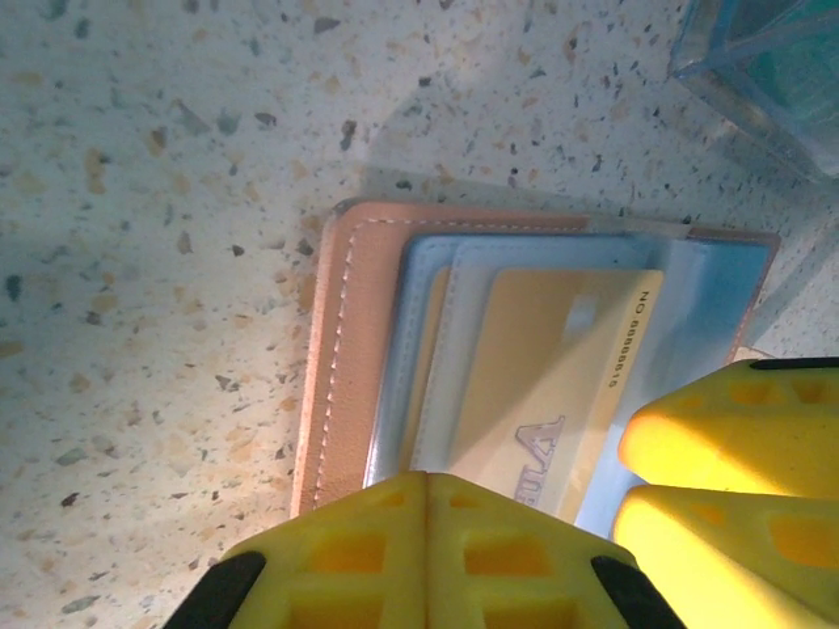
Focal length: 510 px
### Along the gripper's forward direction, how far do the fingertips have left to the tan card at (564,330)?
0.032 m

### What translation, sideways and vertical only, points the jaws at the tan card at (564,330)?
right by 0.030 m and up by 0.018 m

